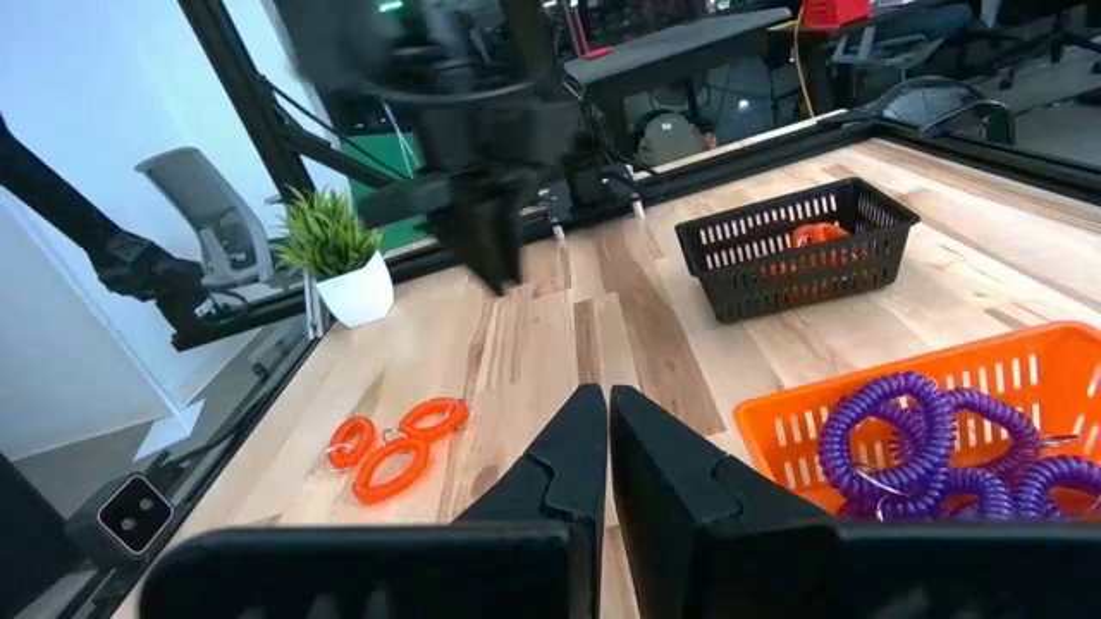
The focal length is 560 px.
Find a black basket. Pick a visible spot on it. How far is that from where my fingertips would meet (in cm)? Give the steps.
Where the fingertips would meet: pixel (614, 405), depth ≈ 10.9 cm
Black basket: pixel (762, 277), depth ≈ 40.5 cm
Ahead = object depth - fingertip depth = 40.5 - 10.9 = 29.6 cm
Right of the fingertips ≈ 13.6 cm
Down from the fingertips ≈ -4.2 cm
Straight-line distance = sqrt(ahead^2 + right^2 + down^2) = sqrt(29.6^2 + 13.6^2 + (-4.2)^2) = 32.8 cm
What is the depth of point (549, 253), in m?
0.695
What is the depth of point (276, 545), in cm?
3.4
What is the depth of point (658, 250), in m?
0.604
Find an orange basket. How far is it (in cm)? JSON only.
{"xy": [1034, 367], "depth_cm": 24.6}
